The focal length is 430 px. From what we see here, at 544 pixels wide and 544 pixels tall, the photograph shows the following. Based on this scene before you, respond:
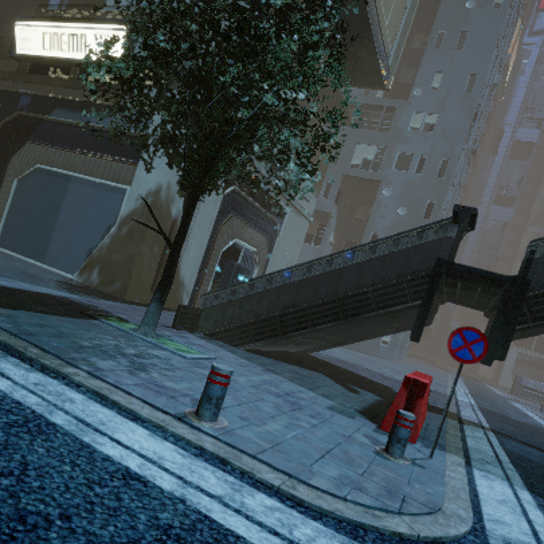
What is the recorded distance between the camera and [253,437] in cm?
416

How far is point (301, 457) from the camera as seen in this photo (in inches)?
159

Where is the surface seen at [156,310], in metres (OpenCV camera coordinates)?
(-2.10, 0.74, 7.75)

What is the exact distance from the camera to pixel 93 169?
547 inches

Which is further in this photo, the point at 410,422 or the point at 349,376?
the point at 349,376

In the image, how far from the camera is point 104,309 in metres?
9.32

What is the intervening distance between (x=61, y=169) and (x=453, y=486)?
571 inches

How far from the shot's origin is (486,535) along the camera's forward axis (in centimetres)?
382

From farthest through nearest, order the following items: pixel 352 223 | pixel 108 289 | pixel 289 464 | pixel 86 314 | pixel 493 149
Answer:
1. pixel 493 149
2. pixel 352 223
3. pixel 108 289
4. pixel 86 314
5. pixel 289 464

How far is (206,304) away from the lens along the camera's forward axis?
35.3ft

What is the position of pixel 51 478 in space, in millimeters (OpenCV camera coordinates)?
(-1293, 1221, 2425)

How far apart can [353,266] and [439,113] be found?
25608 millimetres

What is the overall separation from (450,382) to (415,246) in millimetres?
21223

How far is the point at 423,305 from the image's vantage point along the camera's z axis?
26.1ft

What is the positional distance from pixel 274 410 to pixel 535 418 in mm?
19981

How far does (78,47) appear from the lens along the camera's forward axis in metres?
14.1

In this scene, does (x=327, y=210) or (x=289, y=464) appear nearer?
(x=289, y=464)

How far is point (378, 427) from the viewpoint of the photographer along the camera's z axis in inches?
255

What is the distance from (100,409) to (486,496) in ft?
14.9

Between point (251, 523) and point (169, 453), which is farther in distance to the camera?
point (169, 453)

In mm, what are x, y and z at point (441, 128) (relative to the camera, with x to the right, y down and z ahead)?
(11610, -9721, 30451)

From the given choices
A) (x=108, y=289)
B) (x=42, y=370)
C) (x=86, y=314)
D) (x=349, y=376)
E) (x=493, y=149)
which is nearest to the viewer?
(x=42, y=370)

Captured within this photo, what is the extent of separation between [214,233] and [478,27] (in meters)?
26.8
